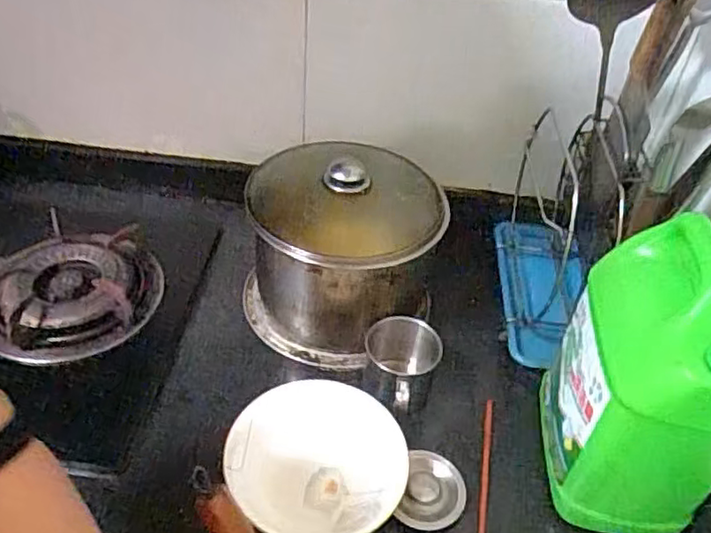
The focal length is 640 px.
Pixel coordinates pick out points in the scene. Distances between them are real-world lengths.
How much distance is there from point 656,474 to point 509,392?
0.751 ft

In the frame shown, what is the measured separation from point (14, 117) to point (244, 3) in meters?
0.404

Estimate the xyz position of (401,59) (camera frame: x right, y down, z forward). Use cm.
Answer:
(6.5, -29.3, 90.0)

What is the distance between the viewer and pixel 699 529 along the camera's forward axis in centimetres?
61.4

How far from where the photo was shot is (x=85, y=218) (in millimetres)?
926

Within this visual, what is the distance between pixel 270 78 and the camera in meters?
0.880

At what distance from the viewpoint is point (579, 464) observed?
600 mm

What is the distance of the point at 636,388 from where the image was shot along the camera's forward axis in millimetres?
523

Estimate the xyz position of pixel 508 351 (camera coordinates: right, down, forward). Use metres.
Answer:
(0.187, 0.104, 0.790)

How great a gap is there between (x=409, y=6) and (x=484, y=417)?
0.512 meters

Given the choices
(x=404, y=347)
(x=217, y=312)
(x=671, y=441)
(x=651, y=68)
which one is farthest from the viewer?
(x=217, y=312)

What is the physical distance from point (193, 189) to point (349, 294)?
1.232 feet

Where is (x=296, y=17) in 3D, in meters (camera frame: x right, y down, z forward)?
(-0.074, -0.312, 0.793)

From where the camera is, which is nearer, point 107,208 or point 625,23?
point 625,23

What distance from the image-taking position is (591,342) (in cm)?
60.4

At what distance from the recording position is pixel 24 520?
380mm

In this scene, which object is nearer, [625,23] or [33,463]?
[33,463]

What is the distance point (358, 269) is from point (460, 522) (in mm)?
267

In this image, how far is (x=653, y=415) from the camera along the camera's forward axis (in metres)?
0.521

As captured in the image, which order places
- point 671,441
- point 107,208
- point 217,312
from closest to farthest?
point 671,441 → point 217,312 → point 107,208

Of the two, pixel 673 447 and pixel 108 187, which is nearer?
pixel 673 447

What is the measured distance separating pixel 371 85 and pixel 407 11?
7.46 inches

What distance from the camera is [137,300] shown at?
31.35 inches
